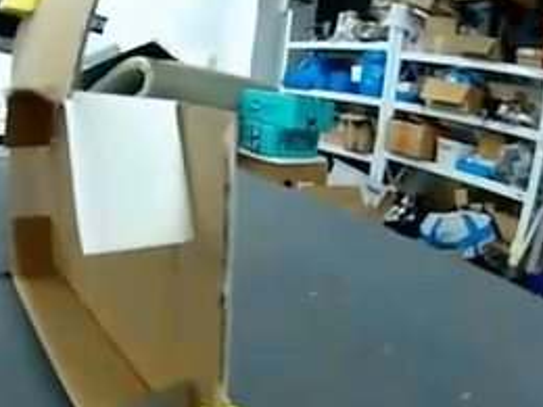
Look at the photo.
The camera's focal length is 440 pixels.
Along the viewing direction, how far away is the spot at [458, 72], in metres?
2.541 m.
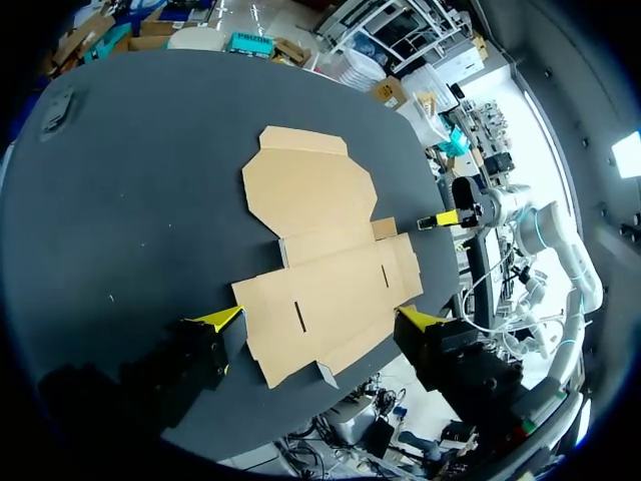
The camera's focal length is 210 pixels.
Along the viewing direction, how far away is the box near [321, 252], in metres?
0.308 m.
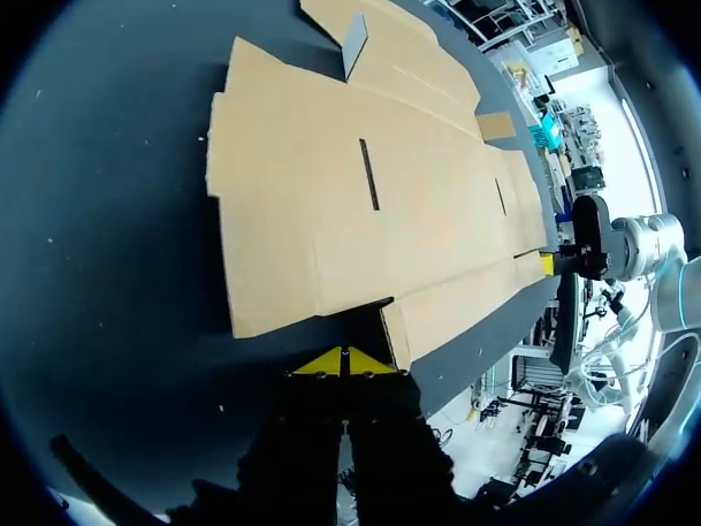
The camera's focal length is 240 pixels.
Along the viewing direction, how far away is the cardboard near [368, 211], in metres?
0.123 m.
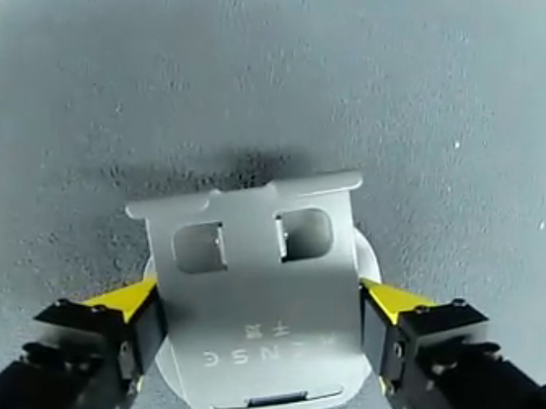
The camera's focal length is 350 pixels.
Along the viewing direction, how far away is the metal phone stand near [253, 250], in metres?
0.096 m.
